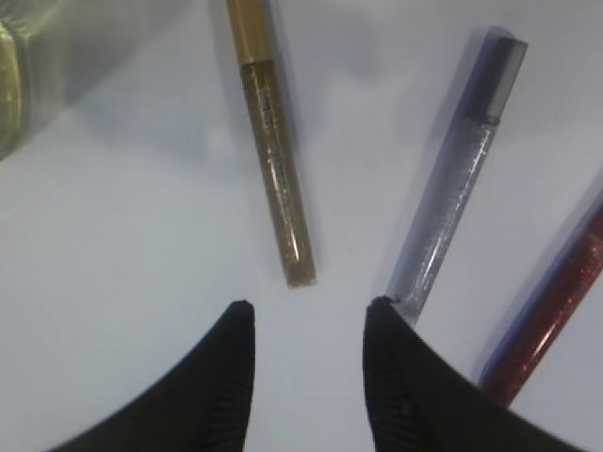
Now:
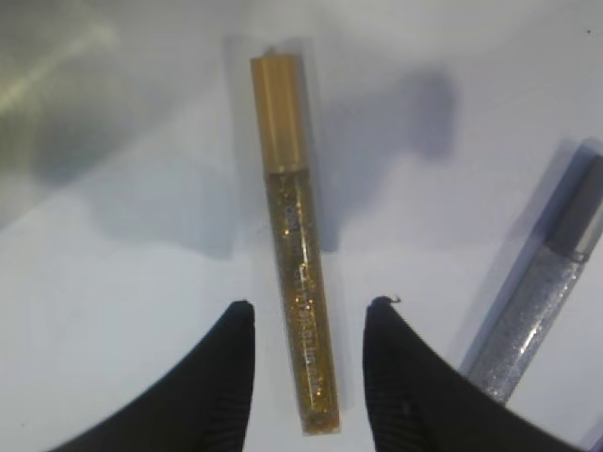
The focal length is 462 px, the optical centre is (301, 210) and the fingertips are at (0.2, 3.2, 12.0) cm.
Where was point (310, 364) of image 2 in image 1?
[287, 223]
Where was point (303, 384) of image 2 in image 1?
[284, 241]
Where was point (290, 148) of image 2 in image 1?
[257, 40]
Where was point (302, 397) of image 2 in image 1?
[284, 254]
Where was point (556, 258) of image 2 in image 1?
[473, 123]
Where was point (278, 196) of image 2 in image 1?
[250, 82]
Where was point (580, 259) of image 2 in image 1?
[492, 122]
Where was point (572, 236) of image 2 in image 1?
[483, 103]
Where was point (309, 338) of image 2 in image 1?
[285, 200]
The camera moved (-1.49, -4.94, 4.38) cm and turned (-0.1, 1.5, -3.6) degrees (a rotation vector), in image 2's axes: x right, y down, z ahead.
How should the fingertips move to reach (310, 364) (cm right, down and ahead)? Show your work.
In image 1: (287, 223)
Lens distortion: small
With the camera's turn undone = (287, 223) rotated by (0.1, -1.5, 3.6) degrees = (274, 221)
Disparity in y = 221 − 364 = -143 px
Pixels from centre = 221 − 210 = 11 px
Depth = (focal length × move down − pixels from centre × move ahead) ÷ disparity = (462 × (-4.94) − 11 × 4.38) ÷ (-143) = (-2282.28 − 48.18) ÷ (-143) = -2330.46 ÷ (-143) = 16.3 cm
Right of the camera = (x − centre x) × depth ÷ focal length = (310 − 301) × 16.3 ÷ 462 = 0.3 cm
Down from the camera = (y − centre y) × depth ÷ focal length = (364 − 210) × 16.3 ÷ 462 = 5.4 cm
Offset = (right, down, depth) − fingertips = (0.3, 5.4, 16.3) − (0.2, 3.2, 12.0) = (0.1, 2.2, 4.3) cm
Is that point where the fingertips would close? no
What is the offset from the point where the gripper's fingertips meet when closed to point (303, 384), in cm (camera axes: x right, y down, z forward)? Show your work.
In image 1: (284, 241)
Lens distortion: small
With the camera's turn undone = (284, 241) rotated by (0.1, -1.5, 3.6) degrees = (270, 239)
Disparity in y = 239 − 384 = -145 px
Pixels from centre = 239 − 210 = 29 px
Depth = (focal length × move down − pixels from centre × move ahead) ÷ disparity = (462 × (-4.94) − 29 × 4.38) ÷ (-145) = (-2282.28 − 127.02) ÷ (-145) = -2409.3 ÷ (-145) = 16.6 cm
Right of the camera = (x − centre x) × depth ÷ focal length = (303 − 301) × 16.6 ÷ 462 = 0.1 cm
Down from the camera = (y − centre y) × depth ÷ focal length = (384 − 210) × 16.6 ÷ 462 = 6.3 cm
Offset = (right, down, depth) − fingertips = (0.1, 6.3, 16.6) − (0.2, 3.2, 12.0) = (-0.1, 3.1, 4.6) cm
Is that point where the fingertips would close? no
